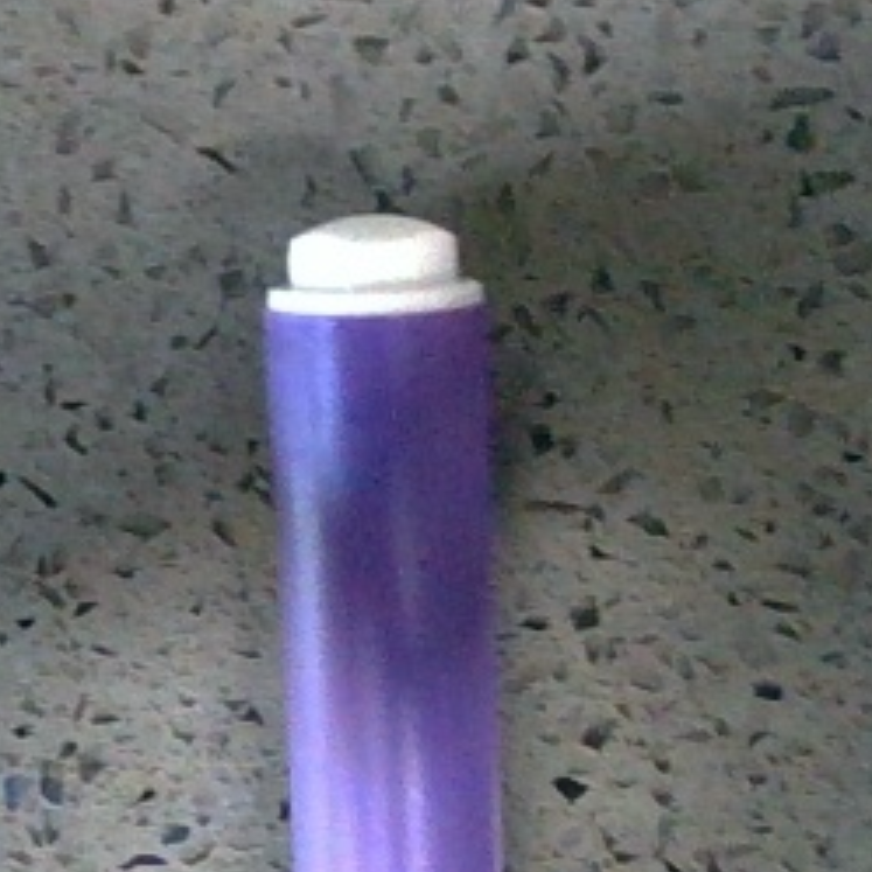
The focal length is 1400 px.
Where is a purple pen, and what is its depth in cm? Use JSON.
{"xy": [383, 383], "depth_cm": 9.9}
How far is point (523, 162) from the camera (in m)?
0.11
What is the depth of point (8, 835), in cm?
11.8
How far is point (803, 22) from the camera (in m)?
0.11
